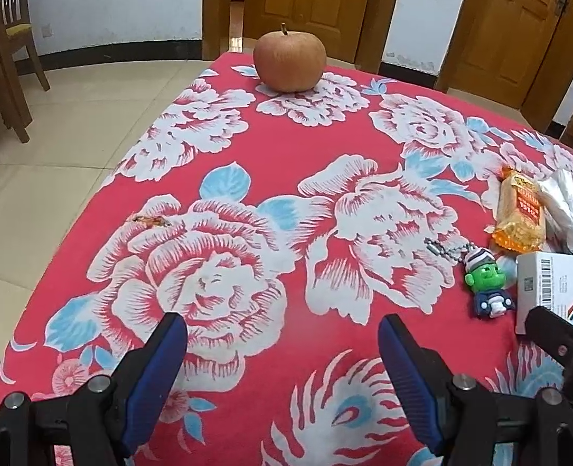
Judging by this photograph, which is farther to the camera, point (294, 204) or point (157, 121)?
point (157, 121)

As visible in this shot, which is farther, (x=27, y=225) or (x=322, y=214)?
(x=27, y=225)

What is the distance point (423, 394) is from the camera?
0.073m

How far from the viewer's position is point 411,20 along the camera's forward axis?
4.390ft

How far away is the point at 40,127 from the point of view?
116.4 cm

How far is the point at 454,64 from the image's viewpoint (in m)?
1.495

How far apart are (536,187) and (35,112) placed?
1.944 m

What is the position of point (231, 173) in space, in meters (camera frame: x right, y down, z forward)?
(-0.037, -0.041, 0.216)

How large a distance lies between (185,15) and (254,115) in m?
1.636

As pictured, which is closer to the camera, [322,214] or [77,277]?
[77,277]

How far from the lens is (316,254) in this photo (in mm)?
179

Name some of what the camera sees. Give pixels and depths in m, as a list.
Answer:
- apple [289,61]: 0.264 m
- box [560,290]: 0.143 m
- small wrapper scrap [150,220]: 0.182 m

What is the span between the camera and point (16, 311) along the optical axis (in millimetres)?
655

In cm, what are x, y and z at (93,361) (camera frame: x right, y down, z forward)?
(-9.0, 6.0, 12.4)

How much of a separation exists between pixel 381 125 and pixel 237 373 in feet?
0.803

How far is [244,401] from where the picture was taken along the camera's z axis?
0.125 metres

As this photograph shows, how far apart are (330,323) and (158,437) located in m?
0.097

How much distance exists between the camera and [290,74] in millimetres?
273
